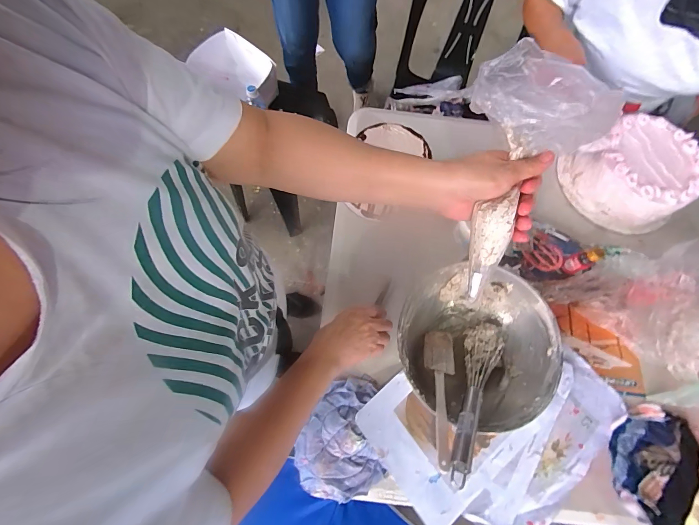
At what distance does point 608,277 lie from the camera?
56.2 centimetres

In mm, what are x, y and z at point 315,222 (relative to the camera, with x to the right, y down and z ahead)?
(-144, -169, 1371)

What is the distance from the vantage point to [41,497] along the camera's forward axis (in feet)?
0.508

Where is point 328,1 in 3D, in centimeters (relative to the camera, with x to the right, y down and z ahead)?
(-6.0, -74.8, 92.7)

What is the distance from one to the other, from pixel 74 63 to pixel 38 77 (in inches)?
0.87

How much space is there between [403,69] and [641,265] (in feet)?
3.113

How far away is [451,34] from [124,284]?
126.4 centimetres

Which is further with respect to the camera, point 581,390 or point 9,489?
point 581,390

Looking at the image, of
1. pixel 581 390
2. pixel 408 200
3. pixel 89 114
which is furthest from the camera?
pixel 581 390

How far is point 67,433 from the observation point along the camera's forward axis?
16.4cm

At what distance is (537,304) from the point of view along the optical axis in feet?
1.655

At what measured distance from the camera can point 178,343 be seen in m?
0.228

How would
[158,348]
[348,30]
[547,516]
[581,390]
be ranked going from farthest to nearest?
[348,30] → [581,390] → [547,516] → [158,348]

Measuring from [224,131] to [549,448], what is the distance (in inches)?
24.97

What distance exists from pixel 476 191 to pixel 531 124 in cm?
7.4

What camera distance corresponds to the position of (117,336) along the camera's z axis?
193mm

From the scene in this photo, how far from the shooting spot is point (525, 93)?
0.291 metres

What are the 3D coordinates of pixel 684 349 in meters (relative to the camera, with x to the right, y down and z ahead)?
(0.531, 0.138, 0.512)

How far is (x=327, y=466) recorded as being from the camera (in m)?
0.485

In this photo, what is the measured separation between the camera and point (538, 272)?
2.041 ft

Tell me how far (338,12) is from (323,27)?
0.744 m

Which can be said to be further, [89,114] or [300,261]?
[300,261]

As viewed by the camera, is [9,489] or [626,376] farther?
[626,376]
